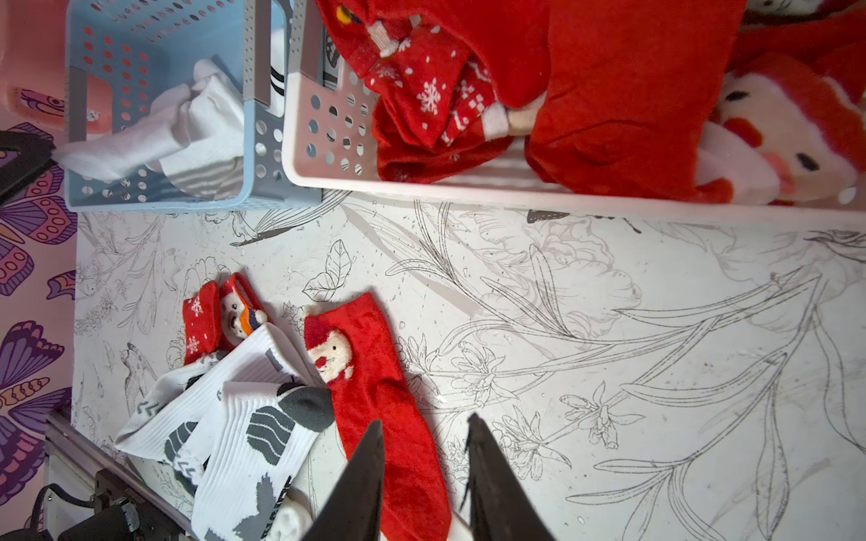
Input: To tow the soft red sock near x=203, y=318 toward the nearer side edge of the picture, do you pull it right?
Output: No
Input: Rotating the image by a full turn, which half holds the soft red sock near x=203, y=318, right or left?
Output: Left
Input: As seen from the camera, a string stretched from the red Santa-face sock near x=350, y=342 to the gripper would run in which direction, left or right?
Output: Right
